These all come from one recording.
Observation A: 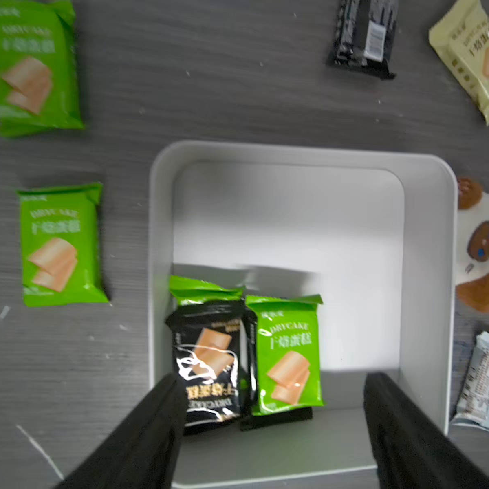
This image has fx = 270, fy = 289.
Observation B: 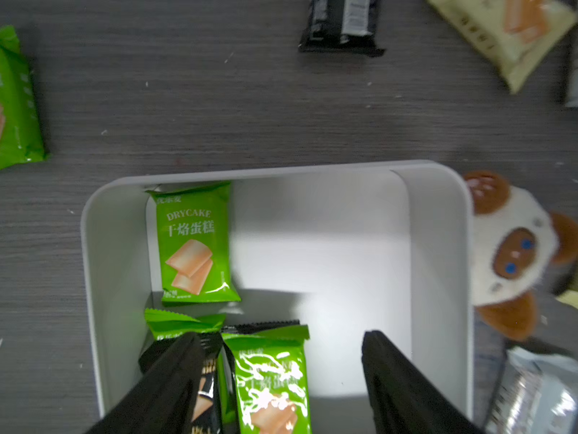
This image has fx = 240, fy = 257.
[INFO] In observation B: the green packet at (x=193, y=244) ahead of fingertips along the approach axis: 2 in.
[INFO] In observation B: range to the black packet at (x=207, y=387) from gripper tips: 3 in.
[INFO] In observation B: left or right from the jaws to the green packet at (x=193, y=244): Left.
